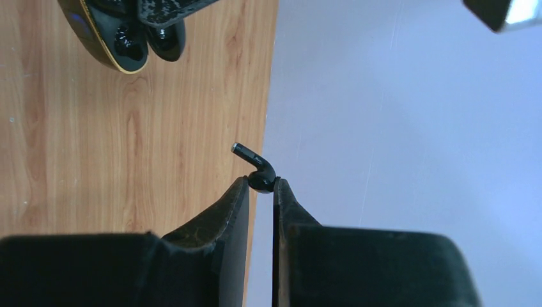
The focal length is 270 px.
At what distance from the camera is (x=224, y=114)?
46.9 centimetres

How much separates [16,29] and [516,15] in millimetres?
303

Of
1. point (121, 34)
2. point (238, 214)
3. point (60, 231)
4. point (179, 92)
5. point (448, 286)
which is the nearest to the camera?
point (448, 286)

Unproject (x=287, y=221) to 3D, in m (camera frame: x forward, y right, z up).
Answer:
(0.085, 0.006, -0.022)

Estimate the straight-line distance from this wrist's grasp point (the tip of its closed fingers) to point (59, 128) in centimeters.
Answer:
20.4

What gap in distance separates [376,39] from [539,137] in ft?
0.994

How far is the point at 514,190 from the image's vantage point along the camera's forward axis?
0.448 m

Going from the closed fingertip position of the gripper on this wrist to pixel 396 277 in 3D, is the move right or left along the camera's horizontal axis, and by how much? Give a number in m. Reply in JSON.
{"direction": "right", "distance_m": 0.020}

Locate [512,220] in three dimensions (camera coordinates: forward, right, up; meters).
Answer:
(0.452, 0.408, -0.115)

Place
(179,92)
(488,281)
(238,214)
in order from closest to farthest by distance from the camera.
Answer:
(238,214) → (179,92) → (488,281)

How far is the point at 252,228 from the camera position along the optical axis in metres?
0.662

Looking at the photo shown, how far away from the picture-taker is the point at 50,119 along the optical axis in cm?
23.3

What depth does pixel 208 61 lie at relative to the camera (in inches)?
15.95

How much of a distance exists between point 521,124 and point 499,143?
41 mm

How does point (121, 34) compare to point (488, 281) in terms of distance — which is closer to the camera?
point (121, 34)

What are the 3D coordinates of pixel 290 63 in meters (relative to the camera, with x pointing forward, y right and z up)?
(0.583, 0.047, 0.188)

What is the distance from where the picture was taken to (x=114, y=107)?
0.930ft

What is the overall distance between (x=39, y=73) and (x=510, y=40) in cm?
61.8

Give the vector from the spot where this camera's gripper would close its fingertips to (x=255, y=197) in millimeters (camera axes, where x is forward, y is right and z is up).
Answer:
(501, -23, -91)

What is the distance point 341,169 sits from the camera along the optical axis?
0.561 meters

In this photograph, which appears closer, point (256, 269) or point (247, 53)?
point (247, 53)

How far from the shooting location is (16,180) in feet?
0.718

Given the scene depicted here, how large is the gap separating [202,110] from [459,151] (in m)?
0.441

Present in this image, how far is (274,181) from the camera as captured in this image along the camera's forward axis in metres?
0.145

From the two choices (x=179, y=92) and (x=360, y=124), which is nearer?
(x=179, y=92)

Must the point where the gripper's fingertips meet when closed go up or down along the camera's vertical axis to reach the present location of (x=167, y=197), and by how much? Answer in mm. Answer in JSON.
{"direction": "down", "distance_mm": 45}

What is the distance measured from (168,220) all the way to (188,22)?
27.1 centimetres
